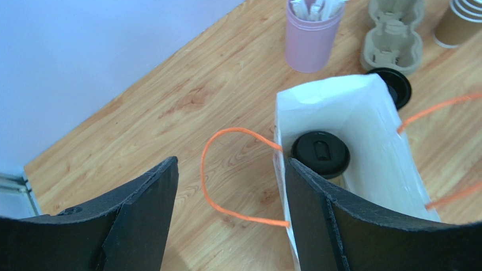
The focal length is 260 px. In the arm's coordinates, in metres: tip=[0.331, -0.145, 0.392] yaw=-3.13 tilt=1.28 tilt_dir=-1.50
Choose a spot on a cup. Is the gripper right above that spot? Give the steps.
Cup: pixel (310, 35)
Where the gripper would land: (268, 219)
Error right in the image ≈ 0.099 m
Error up in the image ≈ 0.317 m
Image right, in the arm's axes = (cos(yaw), sin(yaw)) = (cos(-3.13), sin(-3.13)) = (-1.000, -0.012)
Image up, in the arm's axes = (-sin(yaw), cos(yaw)) = (0.012, -1.000)
Move = error right × image right + error up × image up = 0.099 × (-1.000, -0.012) + 0.317 × (0.012, -1.000) = (-0.095, -0.318) m
Target = tip + move = (0.331, -0.145) + (-0.095, -0.318) = (0.236, -0.463) m
Distance to move = √((-0.095)² + (-0.318)²) = 0.332 m
Lined up (within 0.02 m)? 0.332 ≥ 0.02, so no
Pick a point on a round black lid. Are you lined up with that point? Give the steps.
Round black lid: pixel (319, 149)
Where the gripper would land: (268, 219)
Error right in the image ≈ 0.088 m
Error up in the image ≈ 0.093 m
Image right, in the arm's axes = (cos(yaw), sin(yaw)) = (cos(-3.13), sin(-3.13)) = (-1.000, -0.012)
Image up, in the arm's axes = (-sin(yaw), cos(yaw)) = (0.012, -1.000)
Move = error right × image right + error up × image up = 0.088 × (-1.000, -0.012) + 0.093 × (0.012, -1.000) = (-0.087, -0.094) m
Target = tip + move = (0.331, -0.145) + (-0.087, -0.094) = (0.244, -0.239) m
Distance to move = √((-0.087)² + (-0.094)²) = 0.128 m
Lined up (within 0.02 m)? 0.128 ≥ 0.02, so no
